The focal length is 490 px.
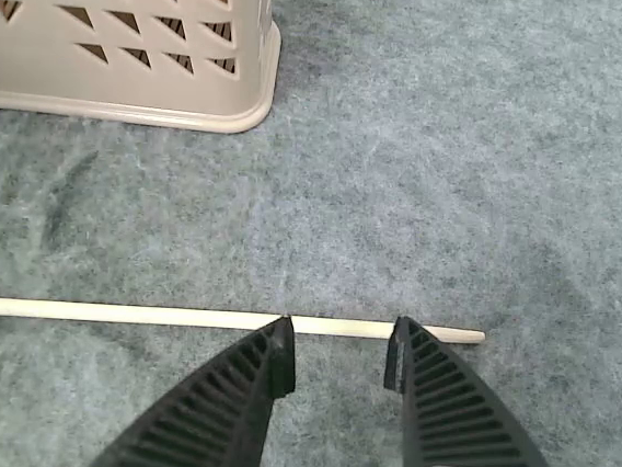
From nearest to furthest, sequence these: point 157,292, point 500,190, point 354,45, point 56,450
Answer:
point 56,450 → point 157,292 → point 500,190 → point 354,45

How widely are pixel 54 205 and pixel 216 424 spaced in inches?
5.37

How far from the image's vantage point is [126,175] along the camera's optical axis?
0.652 ft

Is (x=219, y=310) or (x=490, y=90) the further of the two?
(x=490, y=90)

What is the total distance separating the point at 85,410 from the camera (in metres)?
0.161

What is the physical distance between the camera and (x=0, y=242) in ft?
0.605

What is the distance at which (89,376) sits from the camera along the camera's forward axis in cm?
16.5

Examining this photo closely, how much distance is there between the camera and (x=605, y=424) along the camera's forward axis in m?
0.163

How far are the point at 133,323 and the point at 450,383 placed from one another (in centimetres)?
11.6

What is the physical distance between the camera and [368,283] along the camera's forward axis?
18.4 cm

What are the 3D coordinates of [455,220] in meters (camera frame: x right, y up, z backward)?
(0.058, 0.005, -0.195)

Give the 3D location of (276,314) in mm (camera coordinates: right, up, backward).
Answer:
(-12, -29, -178)

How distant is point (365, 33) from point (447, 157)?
7.7 centimetres

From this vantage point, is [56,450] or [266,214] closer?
[56,450]

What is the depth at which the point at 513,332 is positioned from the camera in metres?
0.176

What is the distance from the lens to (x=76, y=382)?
16.4 centimetres

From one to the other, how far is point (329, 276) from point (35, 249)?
0.107 meters
